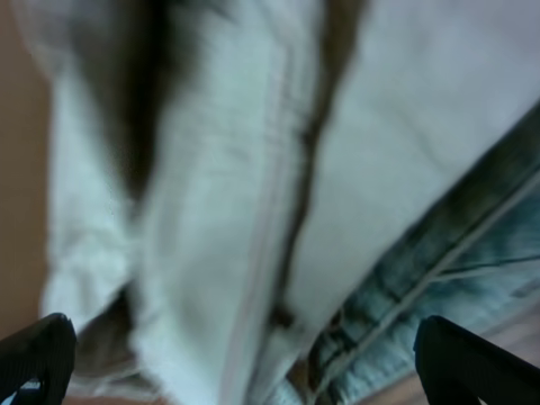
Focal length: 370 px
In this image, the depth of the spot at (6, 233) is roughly 37 cm.
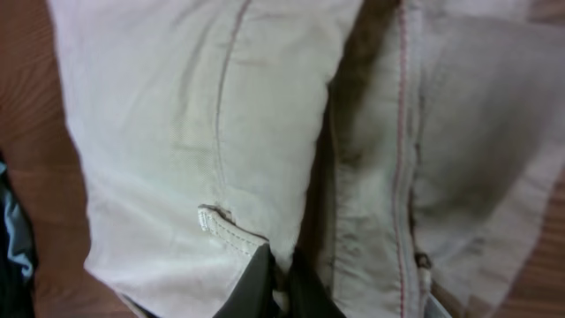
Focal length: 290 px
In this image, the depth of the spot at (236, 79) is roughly 17 cm.
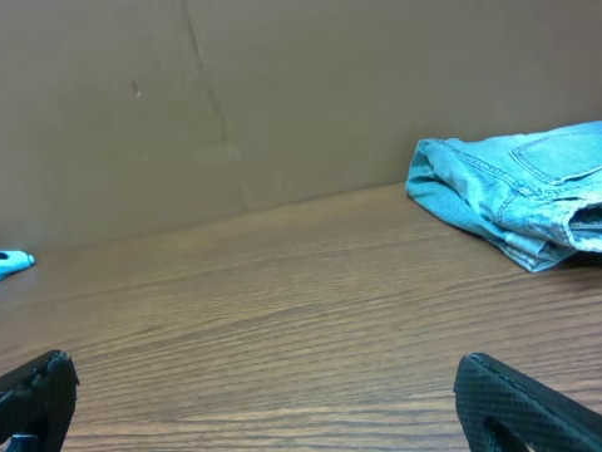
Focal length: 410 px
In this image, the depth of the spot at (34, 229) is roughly 67 cm.
